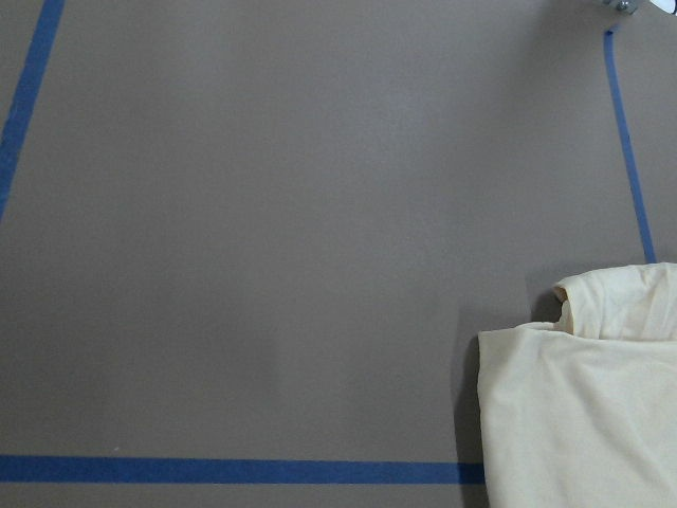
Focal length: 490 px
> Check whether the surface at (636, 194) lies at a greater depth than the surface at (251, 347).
Yes
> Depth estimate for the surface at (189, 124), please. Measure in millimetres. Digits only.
265
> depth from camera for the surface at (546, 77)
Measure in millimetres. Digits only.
372
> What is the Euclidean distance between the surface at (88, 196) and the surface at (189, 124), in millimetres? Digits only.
65
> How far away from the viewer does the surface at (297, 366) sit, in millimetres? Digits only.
242
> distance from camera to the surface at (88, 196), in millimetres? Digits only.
236
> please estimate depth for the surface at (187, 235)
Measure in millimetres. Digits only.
246
